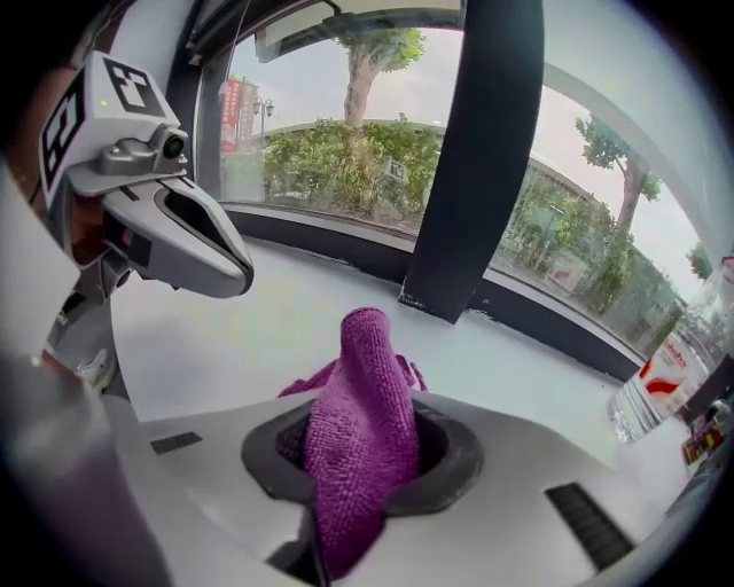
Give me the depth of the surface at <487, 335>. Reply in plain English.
The surface at <487, 335> sits 0.188 metres from the camera.
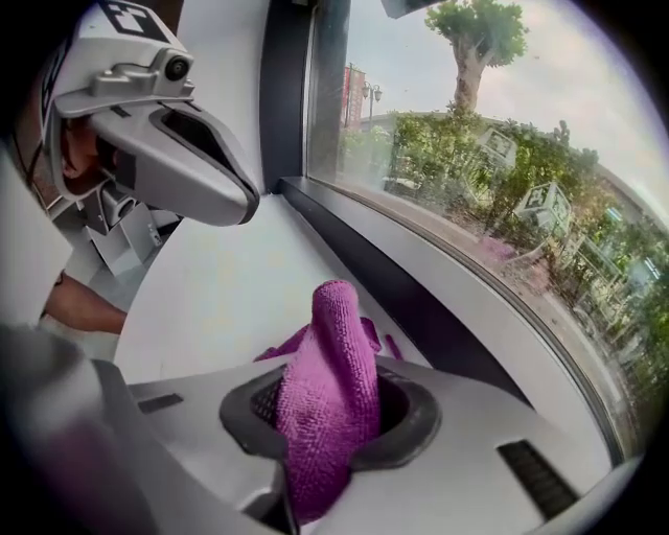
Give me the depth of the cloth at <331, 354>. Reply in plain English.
The cloth at <331, 354> sits 0.075 metres from the camera.
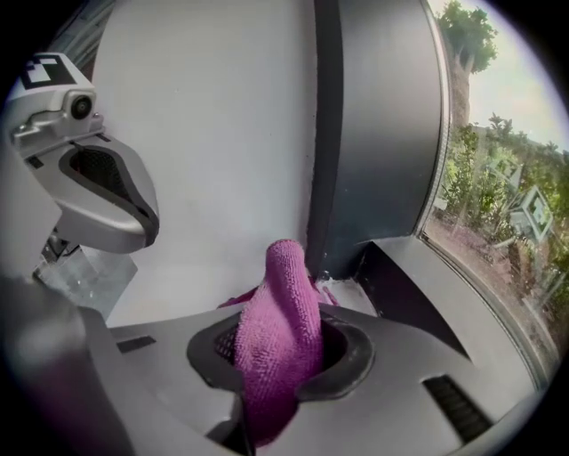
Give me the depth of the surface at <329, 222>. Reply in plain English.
The surface at <329, 222> sits 0.094 metres from the camera.
